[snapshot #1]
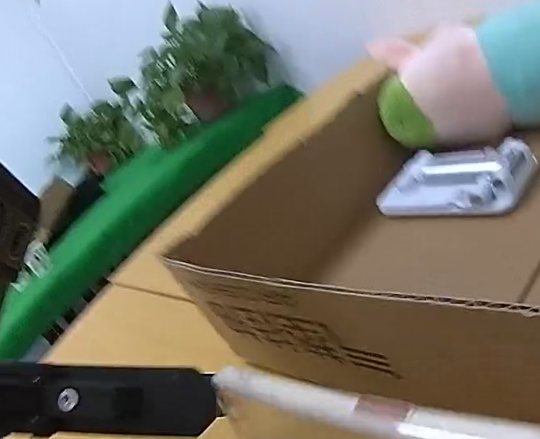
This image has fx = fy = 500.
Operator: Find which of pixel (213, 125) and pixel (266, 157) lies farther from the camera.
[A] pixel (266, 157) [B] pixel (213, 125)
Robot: B
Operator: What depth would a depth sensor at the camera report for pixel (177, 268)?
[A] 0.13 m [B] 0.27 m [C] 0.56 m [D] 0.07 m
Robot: B
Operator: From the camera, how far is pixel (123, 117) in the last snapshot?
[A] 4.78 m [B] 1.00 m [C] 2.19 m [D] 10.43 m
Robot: C
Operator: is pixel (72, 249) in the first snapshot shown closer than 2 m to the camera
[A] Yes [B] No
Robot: A
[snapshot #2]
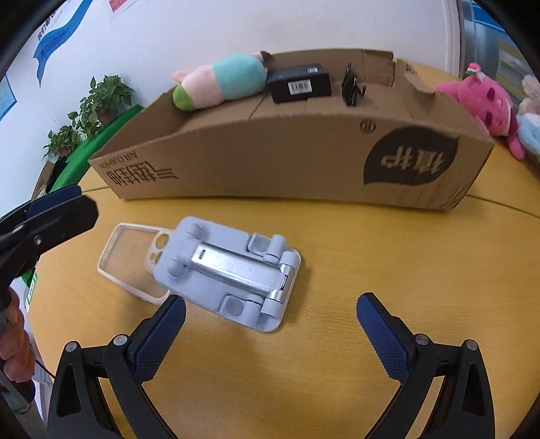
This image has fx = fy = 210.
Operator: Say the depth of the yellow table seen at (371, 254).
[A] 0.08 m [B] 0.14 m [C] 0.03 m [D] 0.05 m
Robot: B
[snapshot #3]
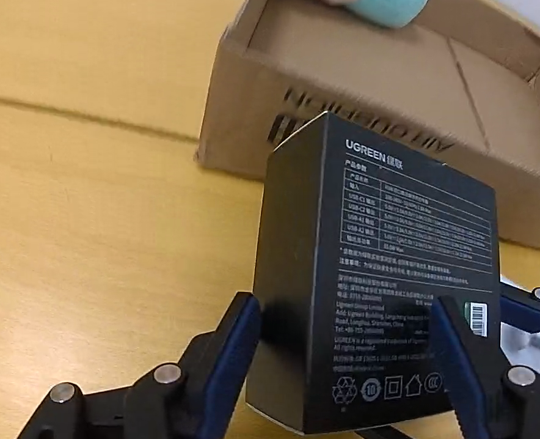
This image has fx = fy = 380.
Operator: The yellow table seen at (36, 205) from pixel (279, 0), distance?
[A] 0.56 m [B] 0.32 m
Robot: B
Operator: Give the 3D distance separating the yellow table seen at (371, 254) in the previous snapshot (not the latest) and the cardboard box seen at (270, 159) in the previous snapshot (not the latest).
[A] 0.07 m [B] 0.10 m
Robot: B
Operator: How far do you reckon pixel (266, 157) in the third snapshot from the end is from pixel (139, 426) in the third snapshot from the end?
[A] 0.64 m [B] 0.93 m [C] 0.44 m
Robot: A
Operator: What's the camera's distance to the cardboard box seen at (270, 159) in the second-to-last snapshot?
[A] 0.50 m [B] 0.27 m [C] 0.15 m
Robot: C
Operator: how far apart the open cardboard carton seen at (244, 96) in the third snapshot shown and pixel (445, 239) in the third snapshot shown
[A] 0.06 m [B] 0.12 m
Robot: B
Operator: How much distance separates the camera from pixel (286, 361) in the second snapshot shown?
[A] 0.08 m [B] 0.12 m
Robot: B
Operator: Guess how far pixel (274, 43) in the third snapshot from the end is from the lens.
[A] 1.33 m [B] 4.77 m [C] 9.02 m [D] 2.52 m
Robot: A
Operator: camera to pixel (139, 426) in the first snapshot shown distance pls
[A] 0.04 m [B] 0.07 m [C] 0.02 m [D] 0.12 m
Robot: D
